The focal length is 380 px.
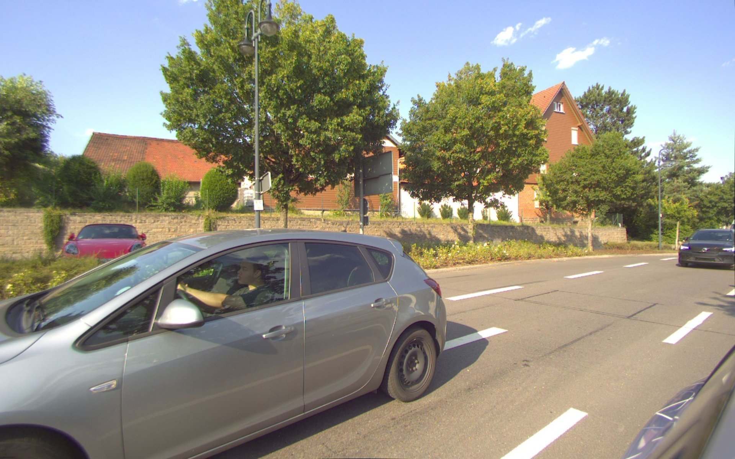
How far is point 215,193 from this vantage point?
69.4 feet

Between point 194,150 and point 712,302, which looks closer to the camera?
point 712,302

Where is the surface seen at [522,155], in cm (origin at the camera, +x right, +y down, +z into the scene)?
(683, -287, 1622)

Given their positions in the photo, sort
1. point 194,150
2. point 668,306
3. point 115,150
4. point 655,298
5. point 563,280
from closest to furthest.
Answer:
point 668,306 → point 655,298 → point 563,280 → point 194,150 → point 115,150

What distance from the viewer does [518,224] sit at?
1145 inches

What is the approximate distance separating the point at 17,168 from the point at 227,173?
46.3 feet

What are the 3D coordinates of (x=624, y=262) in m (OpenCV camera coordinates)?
(12.00, 1.62, 17.38)

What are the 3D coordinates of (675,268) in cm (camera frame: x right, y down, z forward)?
(1212, 161, 1473)

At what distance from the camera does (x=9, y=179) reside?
724 inches

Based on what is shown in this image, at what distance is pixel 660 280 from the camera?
1101cm

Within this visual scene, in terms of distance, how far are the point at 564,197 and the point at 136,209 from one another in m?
25.1

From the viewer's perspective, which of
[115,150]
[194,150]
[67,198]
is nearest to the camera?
[194,150]

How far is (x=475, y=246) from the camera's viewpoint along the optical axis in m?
17.0

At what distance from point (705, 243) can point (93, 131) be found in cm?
4823

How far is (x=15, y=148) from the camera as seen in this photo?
57.0 feet

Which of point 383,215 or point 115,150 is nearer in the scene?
point 383,215

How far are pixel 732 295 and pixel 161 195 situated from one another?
22876mm

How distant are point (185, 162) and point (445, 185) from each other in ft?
99.3

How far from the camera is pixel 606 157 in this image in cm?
2119

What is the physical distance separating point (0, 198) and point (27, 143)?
277 cm

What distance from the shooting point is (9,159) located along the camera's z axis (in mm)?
18354

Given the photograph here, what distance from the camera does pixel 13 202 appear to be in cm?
1818
